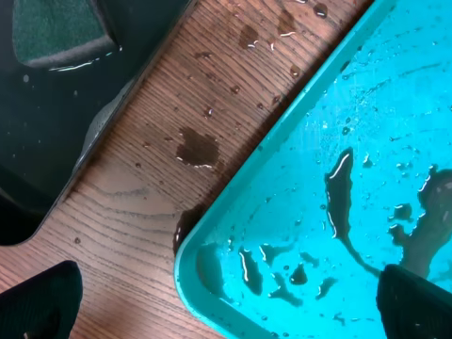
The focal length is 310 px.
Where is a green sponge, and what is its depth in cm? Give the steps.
Pixel: (55, 34)
Edges: (12, 33), (107, 33)
Size in pixels = 107 − 12 = 95 px
Actual size ≈ 5.1 cm
Distance from the camera = focal length × actual size ÷ size in pixels = 310 × 5.1 ÷ 95 = 16.6 cm
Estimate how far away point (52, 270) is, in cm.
8.4
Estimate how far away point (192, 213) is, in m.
0.220
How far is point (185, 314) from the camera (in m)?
0.238
